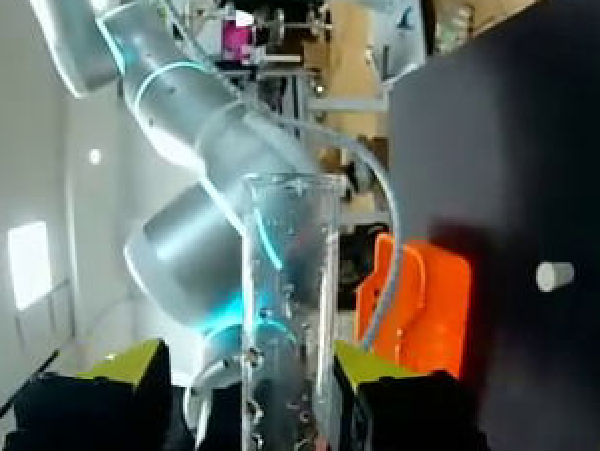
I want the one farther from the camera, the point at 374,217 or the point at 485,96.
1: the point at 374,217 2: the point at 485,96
1: the point at 374,217
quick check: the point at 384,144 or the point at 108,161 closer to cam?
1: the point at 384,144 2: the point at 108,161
1: the point at 384,144
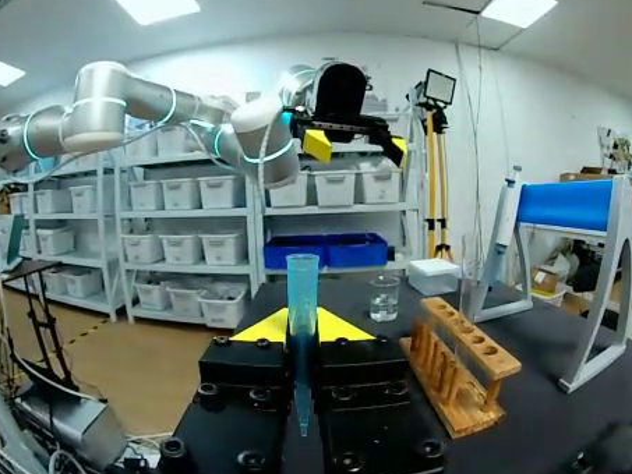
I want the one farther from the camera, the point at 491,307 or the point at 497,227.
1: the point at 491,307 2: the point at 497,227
1: the point at 491,307
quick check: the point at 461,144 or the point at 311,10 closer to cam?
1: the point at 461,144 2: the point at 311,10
2: the point at 311,10
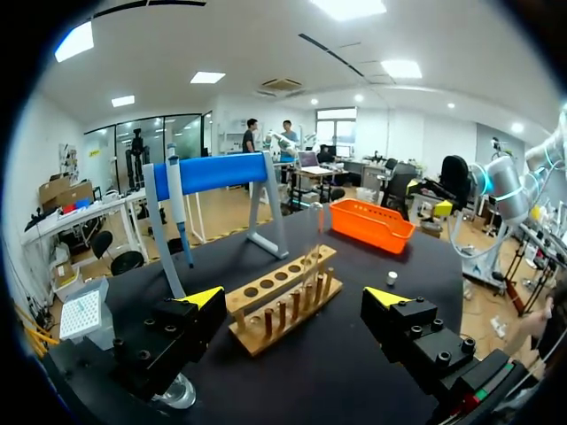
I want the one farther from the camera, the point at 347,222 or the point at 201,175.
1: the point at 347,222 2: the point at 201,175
1: the point at 347,222
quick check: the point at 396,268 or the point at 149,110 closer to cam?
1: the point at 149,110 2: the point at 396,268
2: the point at 396,268
